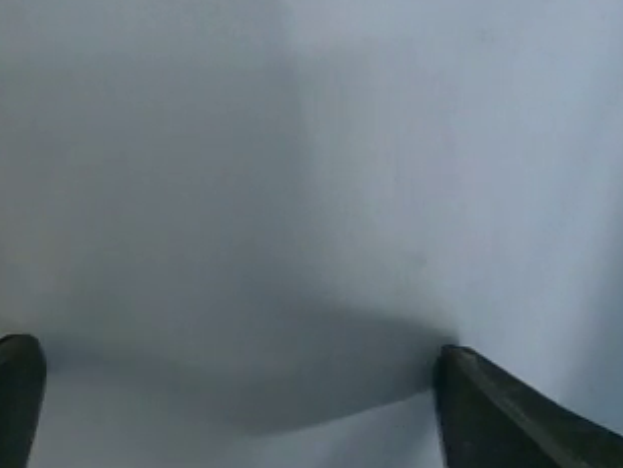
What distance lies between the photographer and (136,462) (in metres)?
0.150

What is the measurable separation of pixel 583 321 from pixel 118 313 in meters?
0.101

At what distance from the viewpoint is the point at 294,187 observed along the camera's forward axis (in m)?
0.136

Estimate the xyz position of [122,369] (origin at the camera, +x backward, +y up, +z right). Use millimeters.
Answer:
(-143, -25, -35)

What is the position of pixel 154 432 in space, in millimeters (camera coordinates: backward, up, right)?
(-149, -38, -30)

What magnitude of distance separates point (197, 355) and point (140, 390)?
0.013 meters

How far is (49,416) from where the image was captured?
144mm

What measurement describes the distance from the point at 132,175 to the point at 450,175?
0.057 meters

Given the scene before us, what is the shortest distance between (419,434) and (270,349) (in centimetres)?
4.1

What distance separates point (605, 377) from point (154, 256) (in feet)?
0.360

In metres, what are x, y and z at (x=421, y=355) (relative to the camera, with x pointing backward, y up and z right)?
(-0.158, -0.024, 0.022)

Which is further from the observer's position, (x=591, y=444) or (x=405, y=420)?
(x=405, y=420)

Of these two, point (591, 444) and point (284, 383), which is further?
point (284, 383)

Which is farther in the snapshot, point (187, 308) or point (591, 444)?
point (187, 308)

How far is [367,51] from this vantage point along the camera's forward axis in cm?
13.4

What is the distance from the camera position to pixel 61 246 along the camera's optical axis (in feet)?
0.431

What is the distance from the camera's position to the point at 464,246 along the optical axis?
0.154 meters

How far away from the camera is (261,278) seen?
14.1cm

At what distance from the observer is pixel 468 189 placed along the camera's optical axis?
0.150m

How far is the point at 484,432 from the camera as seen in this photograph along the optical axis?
0.380ft

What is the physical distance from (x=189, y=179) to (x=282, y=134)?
0.017 m
